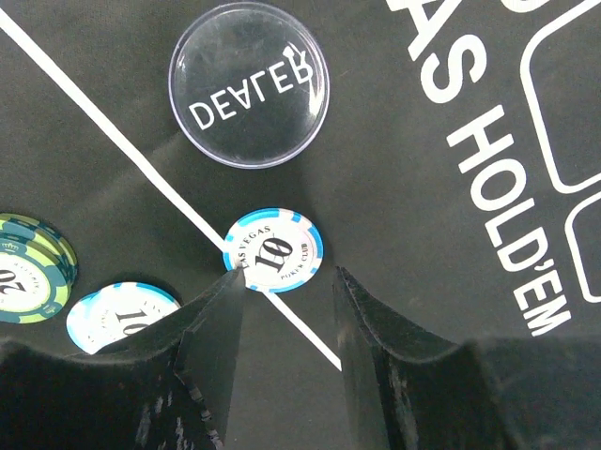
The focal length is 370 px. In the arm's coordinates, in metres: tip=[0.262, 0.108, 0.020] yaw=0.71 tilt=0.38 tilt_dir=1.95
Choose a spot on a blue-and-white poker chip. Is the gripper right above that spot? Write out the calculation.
Blue-and-white poker chip: pixel (273, 250)
Going straight down, the gripper lands at: (287, 269)
Offset right in the picture ≈ -0.006 m
Offset up in the picture ≈ 0.009 m
Picture right, in the arm's axes = (cos(yaw), sin(yaw)) = (cos(0.71), sin(0.71)) = (0.758, 0.652)
Picture up, in the arm's axes = (-sin(yaw), cos(yaw)) = (-0.652, 0.758)
Move = offset right · picture right + offset up · picture up = -0.006 · (0.758, 0.652) + 0.009 · (-0.652, 0.758) = (-0.010, 0.003) m
Goal = tip + move = (0.262, 0.108) + (-0.010, 0.003) = (0.252, 0.111) m
Distance to move = √((-0.010)² + 0.003²) = 0.010 m
Lined up (within 0.02 m)? 0.010 < 0.02, so yes
